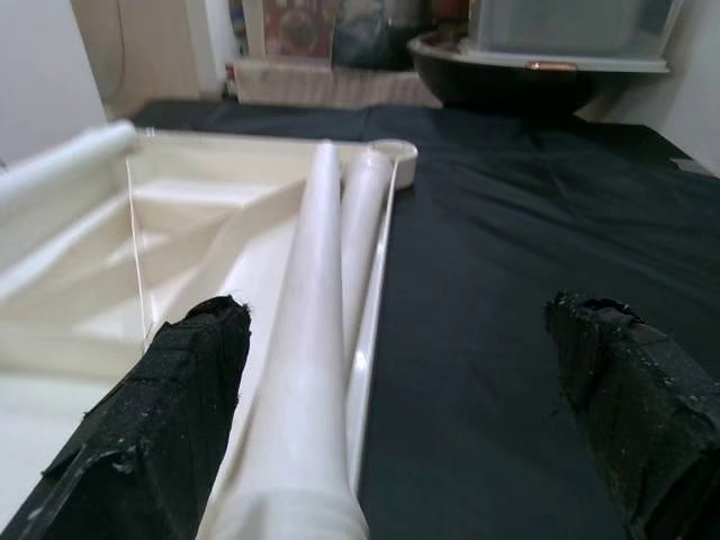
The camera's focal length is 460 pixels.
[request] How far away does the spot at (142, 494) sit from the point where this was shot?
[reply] Roughly 6.2 cm from the viewpoint.
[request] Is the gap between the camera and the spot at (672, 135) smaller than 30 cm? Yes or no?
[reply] No.
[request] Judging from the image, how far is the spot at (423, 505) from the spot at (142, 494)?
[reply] Around 16.1 cm, point to point.
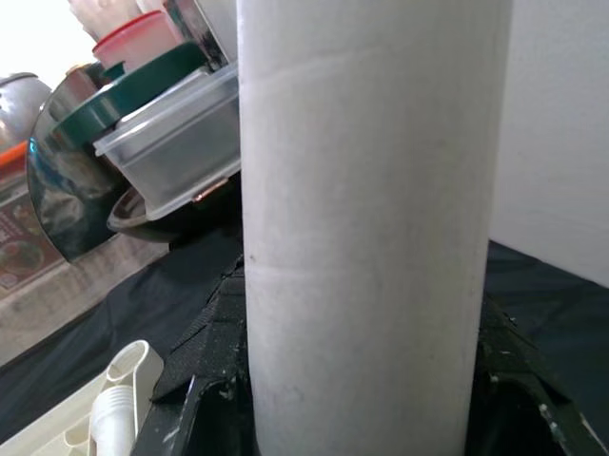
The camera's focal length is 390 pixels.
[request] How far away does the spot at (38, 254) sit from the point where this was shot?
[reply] Roughly 93.1 cm from the viewpoint.
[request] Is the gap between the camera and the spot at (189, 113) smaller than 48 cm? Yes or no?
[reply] No.
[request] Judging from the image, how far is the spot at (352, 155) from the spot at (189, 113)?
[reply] Around 62.8 cm, point to point.
